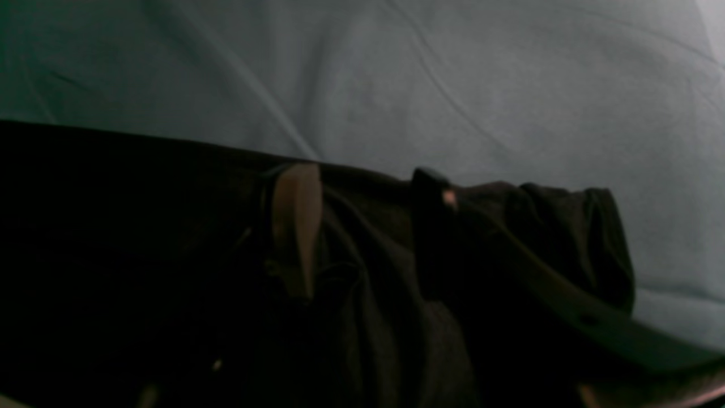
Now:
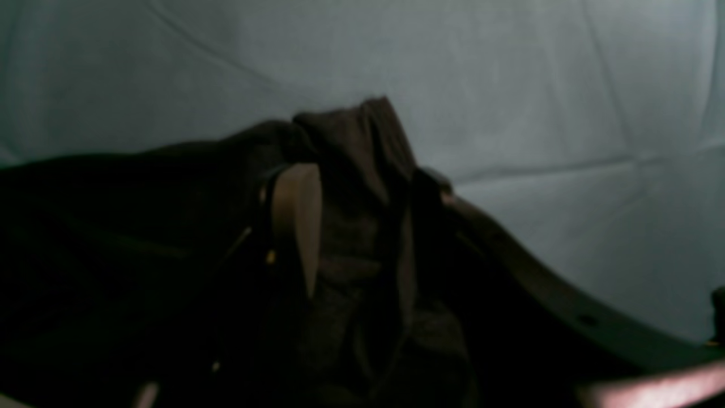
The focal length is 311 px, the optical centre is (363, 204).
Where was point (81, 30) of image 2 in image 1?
[379, 78]
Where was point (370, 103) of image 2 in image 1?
[597, 194]
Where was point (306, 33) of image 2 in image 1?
[538, 116]
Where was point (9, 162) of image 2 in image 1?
[314, 158]
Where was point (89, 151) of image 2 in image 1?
[364, 166]
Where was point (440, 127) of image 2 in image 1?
[641, 228]
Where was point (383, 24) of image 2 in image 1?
[605, 123]
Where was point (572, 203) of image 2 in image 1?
out of view
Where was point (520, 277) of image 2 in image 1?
on the gripper
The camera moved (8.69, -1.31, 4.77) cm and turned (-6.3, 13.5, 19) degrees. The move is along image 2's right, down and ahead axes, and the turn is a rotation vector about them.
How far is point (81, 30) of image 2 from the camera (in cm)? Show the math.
In image 1: (379, 78)
Lens distortion: small
Without the rotation = (379, 78) rotated by (6.3, -13.5, -19) degrees = (253, 46)
Disparity in x = 253 - 81 = 172 px
Pixels from centre = 253 - 363 = -110 px
Depth = (focal length * move right - pixels from centre * move ahead) / disparity = (311 * 8.69 - (-110) * 4.77) / 172 = (2702.59 - (-524.7)) / 172 = 3227.29 / 172 = 18.8 cm
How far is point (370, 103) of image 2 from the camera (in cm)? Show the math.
In image 1: (597, 194)
Lens distortion: small
Without the rotation = (597, 194) rotated by (6.3, -13.5, -19) degrees = (484, 107)
Disparity in x = 484 - 370 = 114 px
Pixels from centre = 484 - 363 = 121 px
Depth = (focal length * move right - pixels from centre * move ahead) / disparity = (311 * 8.69 - 121 * 4.77) / 114 = (2702.59 - 577.17) / 114 = 2125.42 / 114 = 18.6 cm
